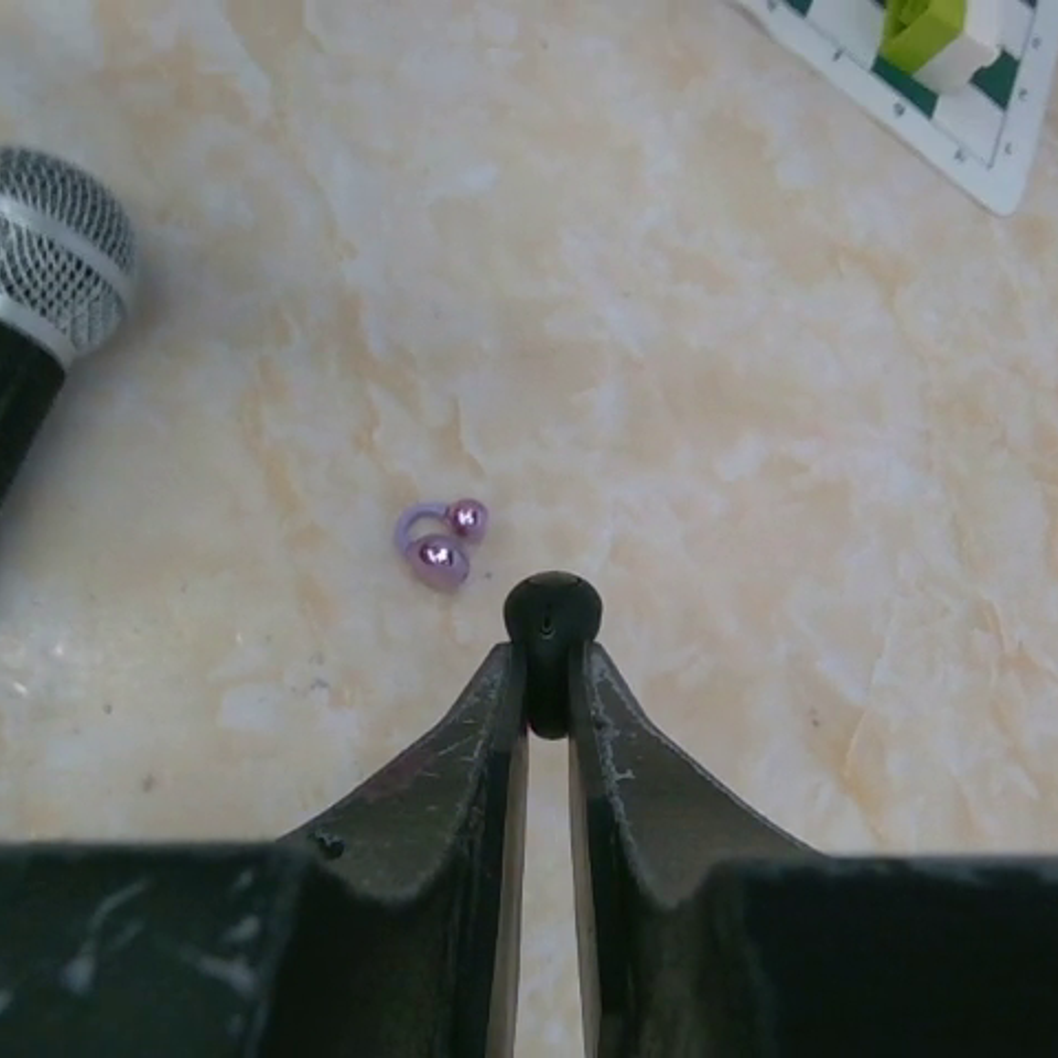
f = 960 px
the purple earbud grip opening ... 1 in
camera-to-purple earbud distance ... 11 in
